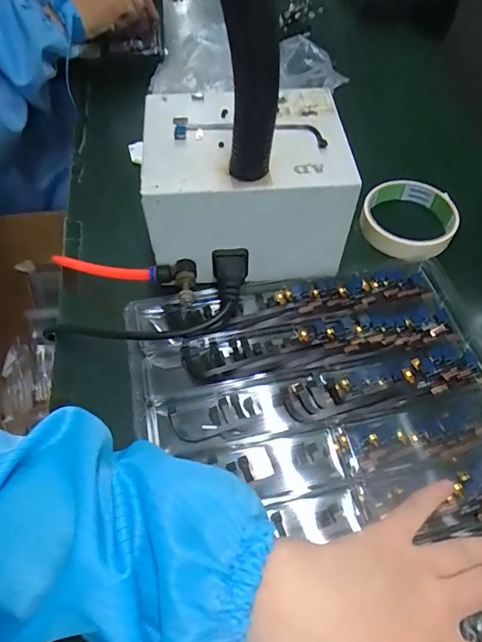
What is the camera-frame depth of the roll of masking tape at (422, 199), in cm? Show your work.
Edge pixels: (359, 220), (460, 220)
Physical size parallel to the image plane ≈ 9.4 cm
Apparent size = 460 - 359 = 101 px
Focal length ≈ 440 px
Distance from the camera = focal length * physical size / apparent size = 440 * 9.4 / 101 = 41.0 cm
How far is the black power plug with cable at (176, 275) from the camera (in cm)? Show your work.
Edge pixels: (53, 263), (248, 254)
Physical size parallel to the image plane ≈ 15.6 cm
Apparent size = sqrt((248 - 53)^2 + (263 - 254)^2) = 195 px
Distance from the camera = focal length * physical size / apparent size = 440 * 15.6 / 195 = 35.2 cm
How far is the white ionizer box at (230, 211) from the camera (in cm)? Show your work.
Edge pixels: (140, 185), (362, 185)
Physical size parallel to the image plane ≈ 18.7 cm
Apparent size = 362 - 140 = 222 px
Distance from the camera = focal length * physical size / apparent size = 440 * 18.7 / 222 = 37.1 cm
